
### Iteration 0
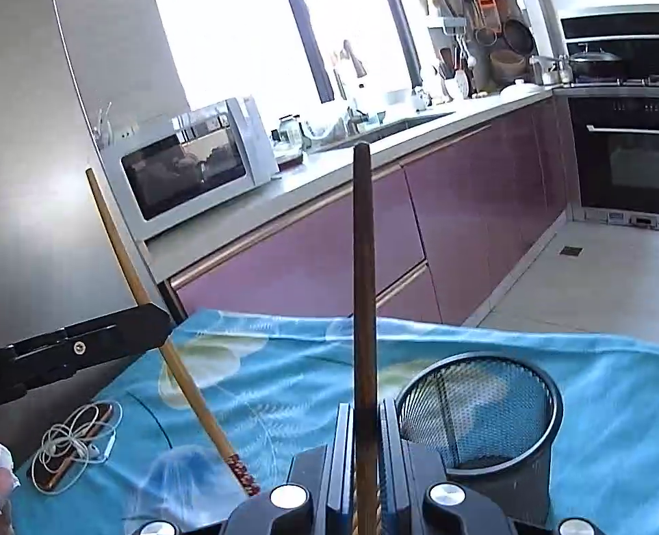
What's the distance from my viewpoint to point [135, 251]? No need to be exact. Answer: 25 inches.
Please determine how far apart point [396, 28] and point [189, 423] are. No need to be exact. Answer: 96 inches.
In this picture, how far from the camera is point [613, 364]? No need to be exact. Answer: 11 inches.

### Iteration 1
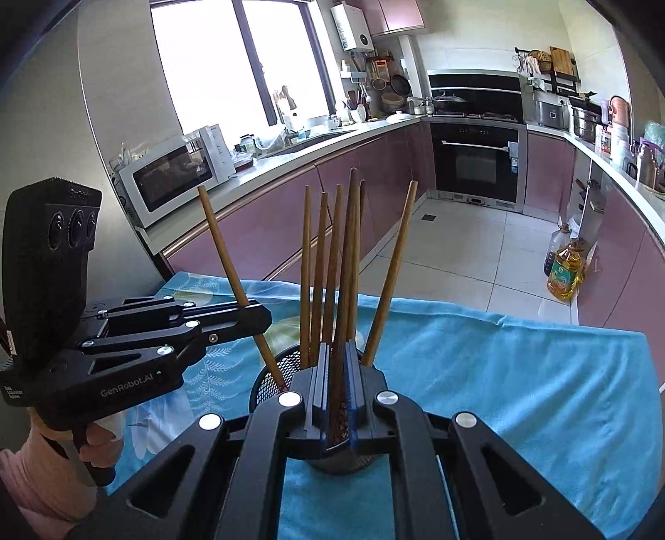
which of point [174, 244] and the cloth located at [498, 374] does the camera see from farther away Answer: Point [174, 244].
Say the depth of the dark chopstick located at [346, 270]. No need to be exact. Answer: 6 inches.
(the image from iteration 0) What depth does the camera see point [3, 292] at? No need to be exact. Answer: 19 inches.
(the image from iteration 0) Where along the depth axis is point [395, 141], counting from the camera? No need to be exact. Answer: 47 inches.
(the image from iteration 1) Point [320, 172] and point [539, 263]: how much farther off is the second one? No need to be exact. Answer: 8 inches.
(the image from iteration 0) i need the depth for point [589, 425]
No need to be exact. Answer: 10 inches.
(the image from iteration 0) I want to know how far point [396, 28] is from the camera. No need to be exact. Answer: 86 inches.
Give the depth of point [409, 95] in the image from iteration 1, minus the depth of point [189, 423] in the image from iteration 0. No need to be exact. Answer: 62 inches.
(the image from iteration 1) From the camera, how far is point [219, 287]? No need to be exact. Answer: 18 inches.
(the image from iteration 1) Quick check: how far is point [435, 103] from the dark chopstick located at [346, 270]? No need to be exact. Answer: 97 inches.
